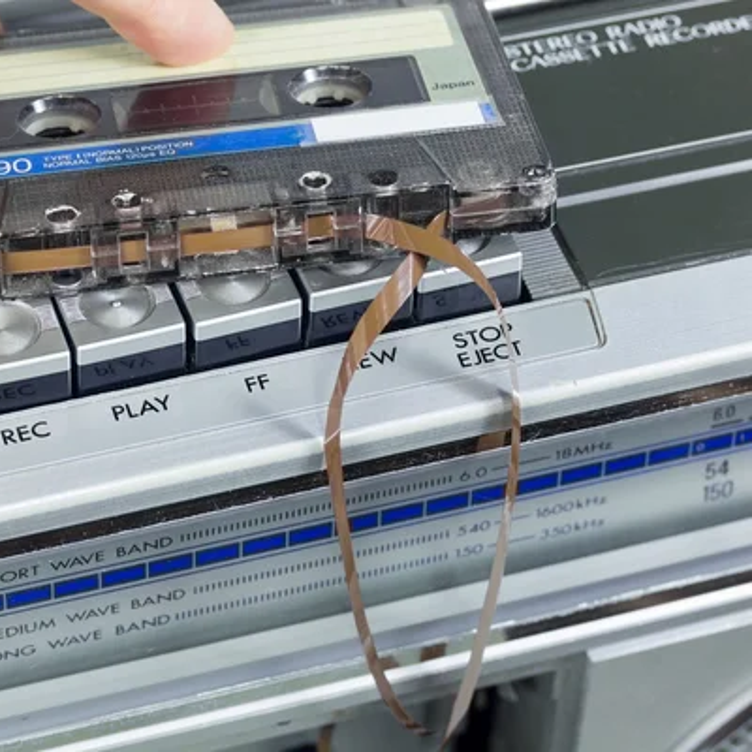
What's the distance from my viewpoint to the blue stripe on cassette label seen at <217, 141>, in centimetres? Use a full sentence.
In this image, the depth of the blue stripe on cassette label seen at <217, 141> is roughly 45.7 centimetres.
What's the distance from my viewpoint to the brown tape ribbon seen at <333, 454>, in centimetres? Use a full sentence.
In this image, the depth of the brown tape ribbon seen at <333, 454> is roughly 43.5 centimetres.
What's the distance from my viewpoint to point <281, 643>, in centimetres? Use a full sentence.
In this image, the depth of point <281, 643> is roughly 46.3 centimetres.
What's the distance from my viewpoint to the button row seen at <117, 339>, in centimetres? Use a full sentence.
In this image, the depth of the button row seen at <117, 339> is roughly 43.5 centimetres.
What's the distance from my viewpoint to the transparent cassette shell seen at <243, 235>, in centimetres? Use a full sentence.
In this image, the depth of the transparent cassette shell seen at <243, 235> is roughly 44.6 centimetres.
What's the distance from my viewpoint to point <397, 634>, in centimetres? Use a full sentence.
In this image, the depth of point <397, 634> is roughly 46.7 centimetres.
